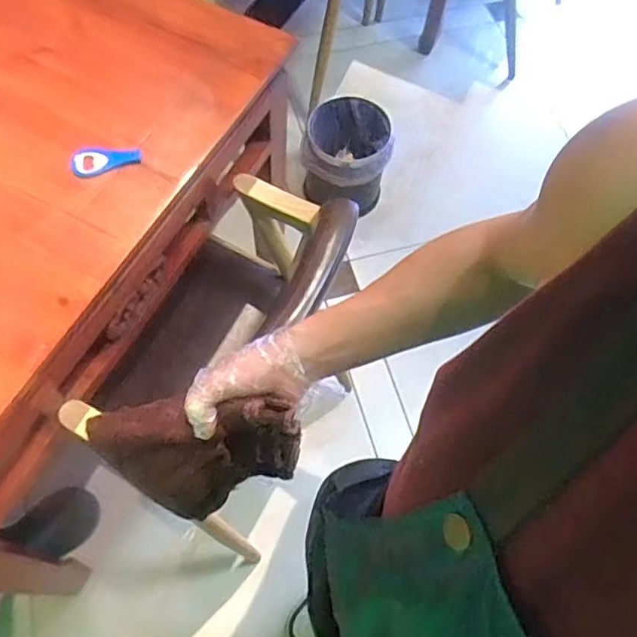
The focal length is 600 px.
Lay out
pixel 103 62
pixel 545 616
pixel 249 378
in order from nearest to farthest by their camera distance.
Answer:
pixel 545 616 < pixel 249 378 < pixel 103 62

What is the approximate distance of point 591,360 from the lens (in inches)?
8.62

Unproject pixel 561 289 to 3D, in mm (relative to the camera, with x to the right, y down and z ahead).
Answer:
(88, -11, 221)

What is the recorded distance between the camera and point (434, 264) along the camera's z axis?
1.546 feet

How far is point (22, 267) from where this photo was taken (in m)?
0.721

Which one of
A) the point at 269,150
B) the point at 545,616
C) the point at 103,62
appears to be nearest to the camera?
the point at 545,616

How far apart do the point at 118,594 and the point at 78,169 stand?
893 millimetres

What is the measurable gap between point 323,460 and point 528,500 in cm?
113.7

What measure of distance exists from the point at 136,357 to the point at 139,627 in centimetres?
59.3

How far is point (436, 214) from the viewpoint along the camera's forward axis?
166.0 centimetres

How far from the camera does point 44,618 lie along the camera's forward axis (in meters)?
1.195

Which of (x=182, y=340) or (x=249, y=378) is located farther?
(x=182, y=340)

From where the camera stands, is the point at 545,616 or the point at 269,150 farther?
the point at 269,150

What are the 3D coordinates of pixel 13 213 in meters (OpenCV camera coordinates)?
(-0.392, -0.135, 0.753)

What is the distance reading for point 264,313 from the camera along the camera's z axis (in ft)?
3.535

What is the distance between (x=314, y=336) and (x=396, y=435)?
95.2cm

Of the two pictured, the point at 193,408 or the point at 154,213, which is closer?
the point at 193,408

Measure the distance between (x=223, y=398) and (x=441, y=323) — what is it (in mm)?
191

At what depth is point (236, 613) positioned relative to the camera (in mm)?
1218

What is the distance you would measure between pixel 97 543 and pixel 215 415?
34.89 inches

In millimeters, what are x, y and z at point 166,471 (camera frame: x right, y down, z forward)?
(-135, 135, 534)

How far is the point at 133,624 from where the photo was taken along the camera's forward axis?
123.1cm

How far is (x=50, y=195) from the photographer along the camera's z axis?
2.515 ft
